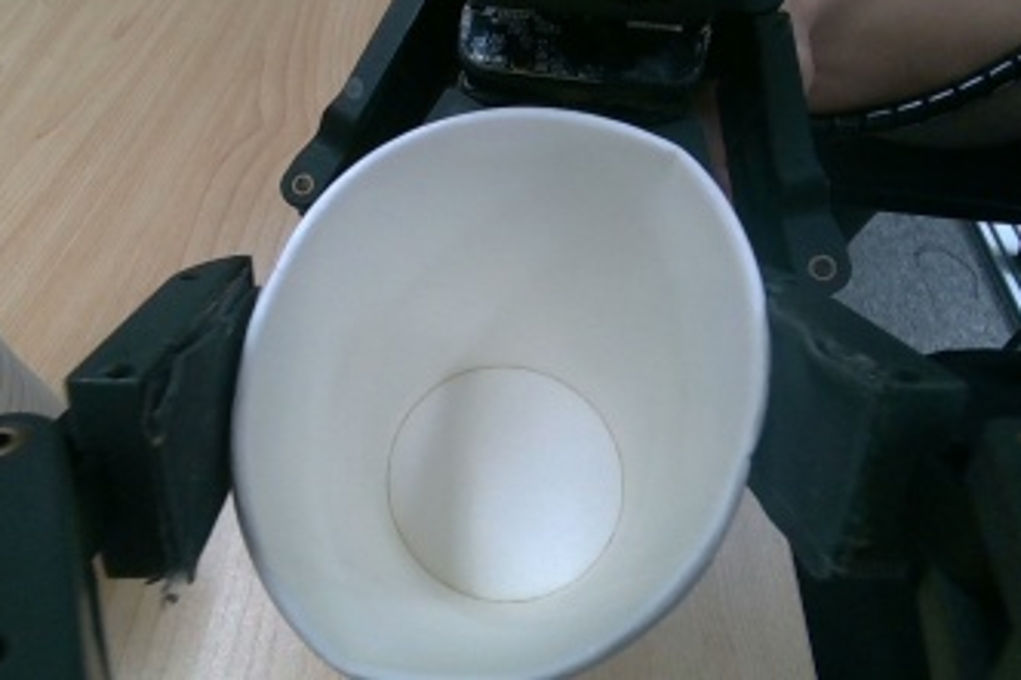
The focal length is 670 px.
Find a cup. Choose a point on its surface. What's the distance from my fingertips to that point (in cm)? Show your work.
Where the fingertips would meet: at (496, 355), depth ≈ 11.4 cm
Cup: at (502, 404), depth ≈ 12.7 cm
Ahead = object depth − fingertip depth = 12.7 − 11.4 = 1.3 cm
Right of the fingertips ≈ 0.2 cm
Down from the fingertips ≈ 1.0 cm
Distance = √(ahead² + right² + down²) = √(1.3² + 0.2² + 1.0²) = 1.7 cm
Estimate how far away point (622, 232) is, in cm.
9.8
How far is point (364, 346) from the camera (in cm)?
10.7
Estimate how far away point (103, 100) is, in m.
0.347
